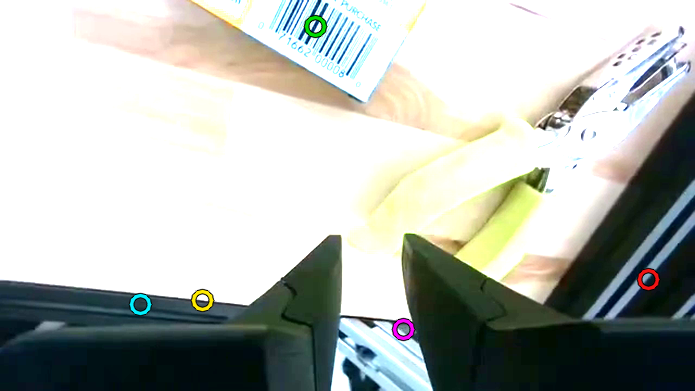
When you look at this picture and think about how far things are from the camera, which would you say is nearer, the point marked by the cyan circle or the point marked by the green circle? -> the point marked by the green circle
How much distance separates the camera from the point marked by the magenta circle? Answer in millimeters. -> 180 millimetres
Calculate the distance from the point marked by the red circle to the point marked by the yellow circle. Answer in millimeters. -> 213 millimetres
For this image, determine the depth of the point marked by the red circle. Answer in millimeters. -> 171 millimetres
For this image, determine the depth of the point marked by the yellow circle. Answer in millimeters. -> 159 millimetres
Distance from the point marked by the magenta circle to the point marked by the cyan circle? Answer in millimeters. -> 123 millimetres
